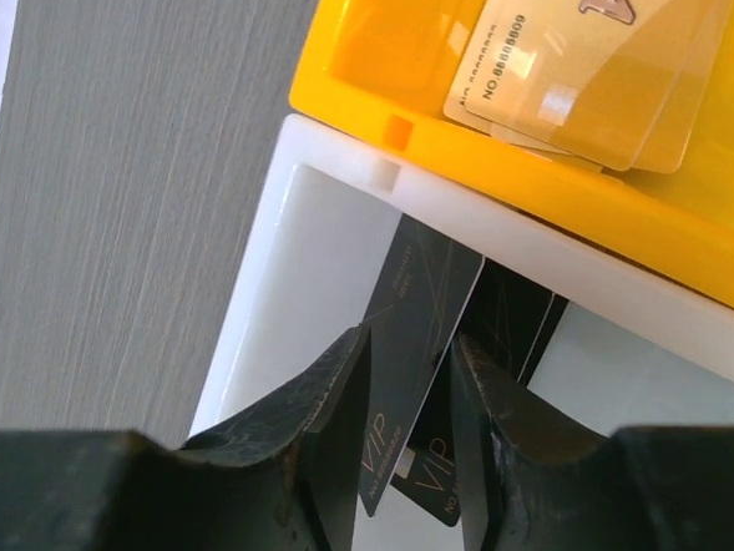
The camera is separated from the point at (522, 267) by 10.3 centimetres.
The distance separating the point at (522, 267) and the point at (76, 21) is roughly 34.9 centimetres.
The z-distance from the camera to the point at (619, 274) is 9.1 centimetres.
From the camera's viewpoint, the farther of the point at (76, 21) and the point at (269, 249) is the point at (76, 21).
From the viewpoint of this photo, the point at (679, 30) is 12.9 centimetres away.
